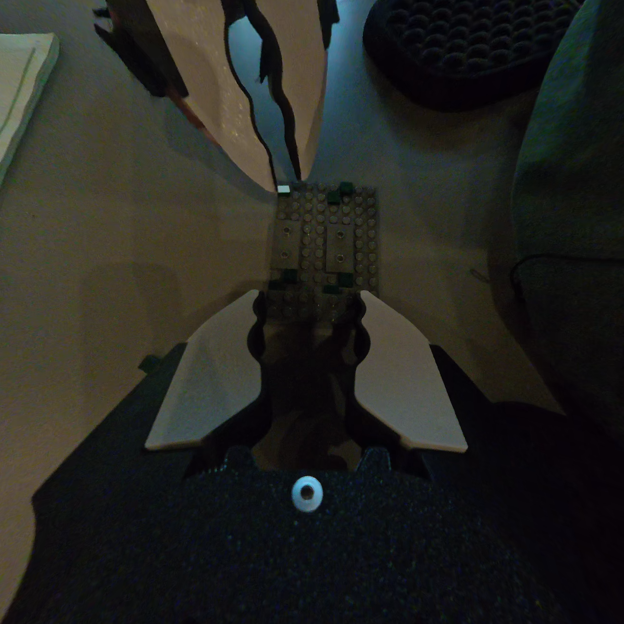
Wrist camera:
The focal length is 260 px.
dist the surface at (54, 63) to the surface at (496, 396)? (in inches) 14.9
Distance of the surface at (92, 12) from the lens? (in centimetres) 21.4
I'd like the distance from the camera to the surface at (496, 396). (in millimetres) 145
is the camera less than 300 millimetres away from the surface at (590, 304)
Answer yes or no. Yes.
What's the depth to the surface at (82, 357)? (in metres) 0.140
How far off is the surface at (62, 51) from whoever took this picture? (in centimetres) 20.1
